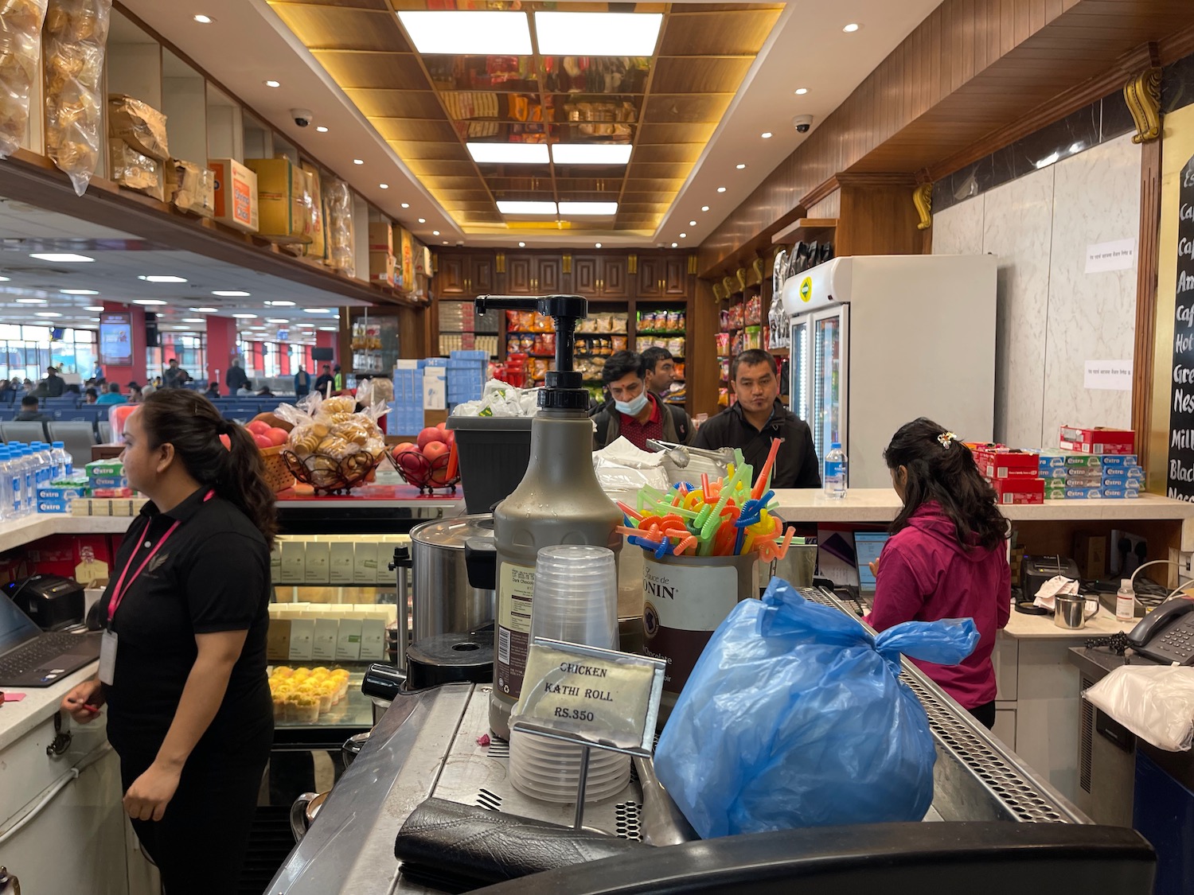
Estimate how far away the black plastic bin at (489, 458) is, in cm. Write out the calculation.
Edges: (489, 416), (489, 512)
Actual size ≈ 18.5 cm
Size in pixels = 512 − 416 = 96 px
Focal length ≈ 860 px
Distance from the camera = focal length × actual size / size in pixels = 860 × 18.5 / 96 = 165.7 cm
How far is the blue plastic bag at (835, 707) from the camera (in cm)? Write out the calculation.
Edges: (653, 754), (936, 752)
Actual size ≈ 21.7 cm
Size in pixels = √((936 − 653)² + (754 − 752)²) = 283 px
Distance from the camera = focal length × actual size / size in pixels = 860 × 21.7 / 283 = 65.9 cm
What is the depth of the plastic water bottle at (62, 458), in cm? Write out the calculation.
Edges: (60, 441), (65, 478)
Actual size ≈ 15.1 cm
Size in pixels = √((65 − 60)² + (478 − 441)²) = 37 px
Distance from the camera = focal length × actual size / size in pixels = 860 × 15.1 / 37 = 351.0 cm
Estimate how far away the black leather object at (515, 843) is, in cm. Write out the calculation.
Edges: (417, 805), (630, 850)
Actual size ≈ 16.3 cm
Size in pixels = √((630 − 417)² + (850 − 805)²) = 218 px
Distance from the camera = focal length × actual size / size in pixels = 860 × 16.3 / 218 = 64.3 cm
